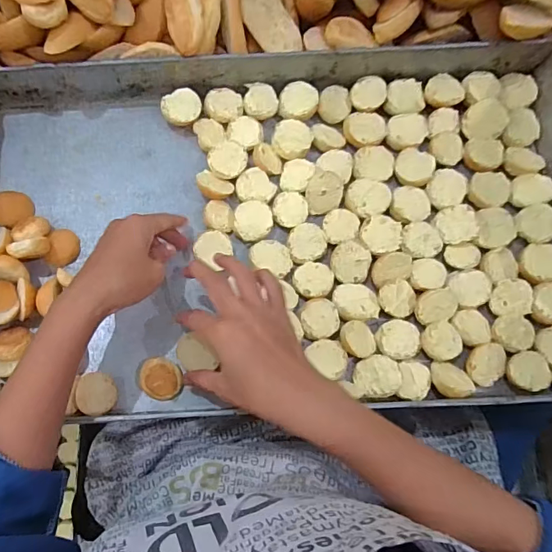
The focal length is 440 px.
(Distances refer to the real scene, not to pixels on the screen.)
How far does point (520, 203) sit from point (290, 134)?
249 mm

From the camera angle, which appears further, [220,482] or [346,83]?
[346,83]

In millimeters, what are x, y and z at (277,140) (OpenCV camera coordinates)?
(-6, -139, 500)

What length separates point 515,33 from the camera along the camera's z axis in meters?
0.520

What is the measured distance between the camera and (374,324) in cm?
46.7

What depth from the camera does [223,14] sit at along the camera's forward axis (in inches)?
19.34

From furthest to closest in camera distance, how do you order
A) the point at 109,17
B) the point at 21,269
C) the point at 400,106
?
the point at 400,106 > the point at 109,17 > the point at 21,269

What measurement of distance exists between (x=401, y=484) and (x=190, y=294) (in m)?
0.260

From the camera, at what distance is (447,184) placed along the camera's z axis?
0.520m

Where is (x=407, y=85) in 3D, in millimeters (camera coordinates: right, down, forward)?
(130, -197, 539)

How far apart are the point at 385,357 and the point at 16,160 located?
1.464 ft

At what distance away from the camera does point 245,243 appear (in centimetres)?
47.2

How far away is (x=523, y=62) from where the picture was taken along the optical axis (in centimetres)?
56.3

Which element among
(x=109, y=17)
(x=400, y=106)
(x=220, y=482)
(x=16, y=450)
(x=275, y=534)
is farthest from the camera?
(x=400, y=106)

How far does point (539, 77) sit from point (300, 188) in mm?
285

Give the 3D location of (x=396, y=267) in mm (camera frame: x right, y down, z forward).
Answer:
(113, -3, 475)

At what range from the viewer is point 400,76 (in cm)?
54.4

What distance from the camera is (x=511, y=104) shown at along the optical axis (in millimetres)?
557

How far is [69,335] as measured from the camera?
0.991ft

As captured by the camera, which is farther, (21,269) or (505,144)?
(505,144)

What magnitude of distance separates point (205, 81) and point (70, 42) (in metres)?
0.141

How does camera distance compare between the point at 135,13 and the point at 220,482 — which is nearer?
the point at 220,482

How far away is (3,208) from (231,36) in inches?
11.72
